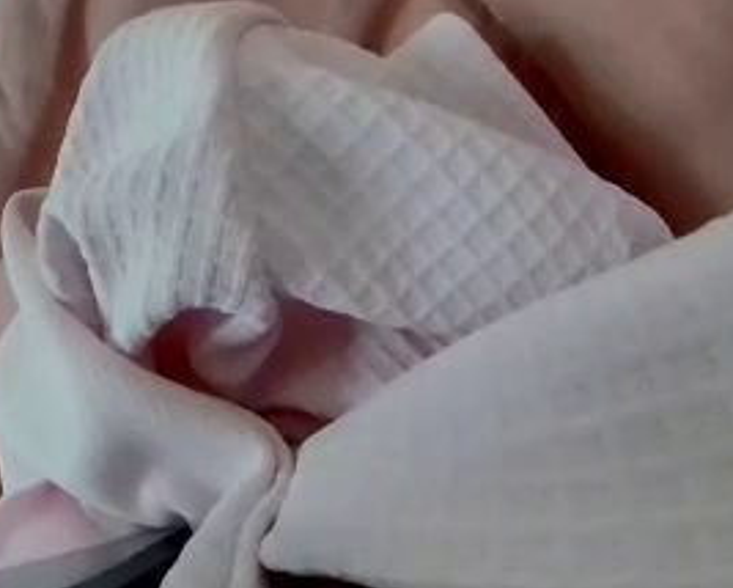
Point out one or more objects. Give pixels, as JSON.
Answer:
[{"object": "cloth", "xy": [503, 309]}]

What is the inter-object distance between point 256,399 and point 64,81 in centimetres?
12.8

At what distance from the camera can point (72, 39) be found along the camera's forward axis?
107mm

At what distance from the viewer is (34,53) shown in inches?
4.15

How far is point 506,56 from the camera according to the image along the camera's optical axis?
0.114m

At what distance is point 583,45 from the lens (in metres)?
0.093

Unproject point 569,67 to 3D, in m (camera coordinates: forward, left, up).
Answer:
(0.102, -0.055, 0.060)

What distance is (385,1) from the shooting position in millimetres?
112

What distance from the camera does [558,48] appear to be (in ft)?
0.330

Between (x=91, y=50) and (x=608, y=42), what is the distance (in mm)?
150

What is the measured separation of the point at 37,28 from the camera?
103mm

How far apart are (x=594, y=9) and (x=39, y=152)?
17.9 cm

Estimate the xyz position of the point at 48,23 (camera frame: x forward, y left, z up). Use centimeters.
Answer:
(10.3, 10.3, 9.6)

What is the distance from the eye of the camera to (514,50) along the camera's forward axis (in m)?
0.113
